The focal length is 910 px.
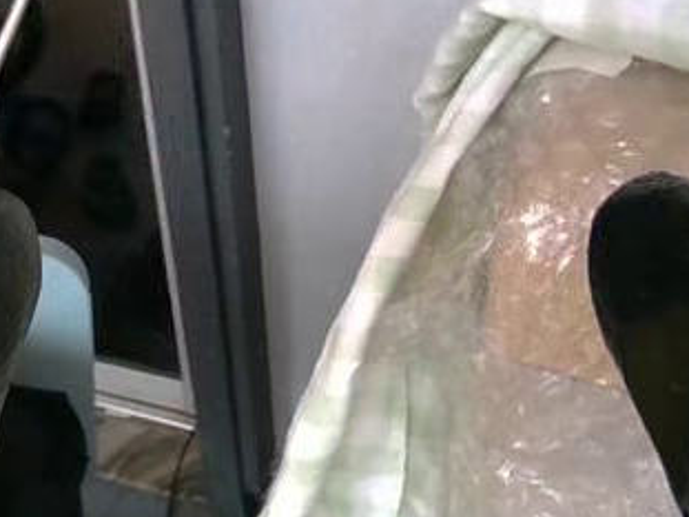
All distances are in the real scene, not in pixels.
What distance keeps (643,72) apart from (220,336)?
0.772 metres

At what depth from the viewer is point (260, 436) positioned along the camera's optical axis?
1059 millimetres

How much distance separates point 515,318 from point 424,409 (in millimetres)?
66

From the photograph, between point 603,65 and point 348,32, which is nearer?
point 603,65

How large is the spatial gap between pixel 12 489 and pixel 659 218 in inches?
15.76

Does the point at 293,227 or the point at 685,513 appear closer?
the point at 685,513

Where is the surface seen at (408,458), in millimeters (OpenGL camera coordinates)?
(21, -67, -316)

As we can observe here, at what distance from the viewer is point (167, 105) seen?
2.761 ft

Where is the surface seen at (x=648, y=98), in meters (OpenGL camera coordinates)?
(0.073, 0.039, -0.221)

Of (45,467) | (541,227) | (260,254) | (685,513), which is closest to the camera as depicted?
(685,513)

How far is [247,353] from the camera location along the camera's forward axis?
3.207 feet

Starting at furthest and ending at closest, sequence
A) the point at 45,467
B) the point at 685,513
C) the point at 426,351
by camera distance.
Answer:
the point at 45,467 → the point at 426,351 → the point at 685,513

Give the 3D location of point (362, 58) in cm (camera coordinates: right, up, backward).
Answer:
(1.6, 18.4, -81.6)

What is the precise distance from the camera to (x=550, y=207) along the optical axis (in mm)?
223

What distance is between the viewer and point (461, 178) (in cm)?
26.0

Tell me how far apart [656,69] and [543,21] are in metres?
0.033

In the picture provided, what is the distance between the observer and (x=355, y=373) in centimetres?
29.6

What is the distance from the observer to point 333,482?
321 mm

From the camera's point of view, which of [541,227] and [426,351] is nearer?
[541,227]

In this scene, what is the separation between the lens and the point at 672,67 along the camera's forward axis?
224 mm

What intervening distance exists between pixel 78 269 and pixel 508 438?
1.172 ft

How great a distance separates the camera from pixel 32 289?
0.102 metres
